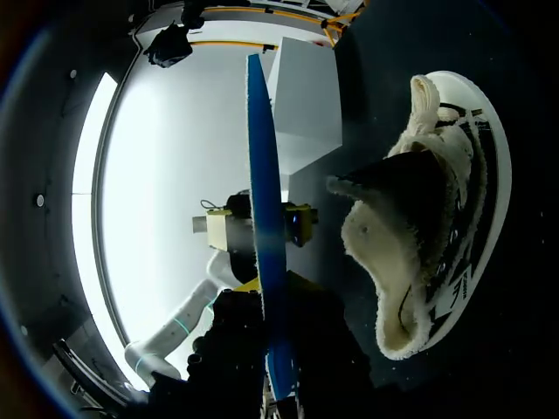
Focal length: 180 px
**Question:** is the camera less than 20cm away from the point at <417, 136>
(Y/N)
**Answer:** Y.

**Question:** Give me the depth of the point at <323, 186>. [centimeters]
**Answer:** 41.2cm.

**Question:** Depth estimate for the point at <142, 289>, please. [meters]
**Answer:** 1.325m.

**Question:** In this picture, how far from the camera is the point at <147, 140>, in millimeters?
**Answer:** 1314mm.

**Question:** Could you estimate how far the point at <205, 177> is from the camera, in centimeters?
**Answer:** 143.3cm.

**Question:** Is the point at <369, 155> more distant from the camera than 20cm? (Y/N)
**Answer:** Y.

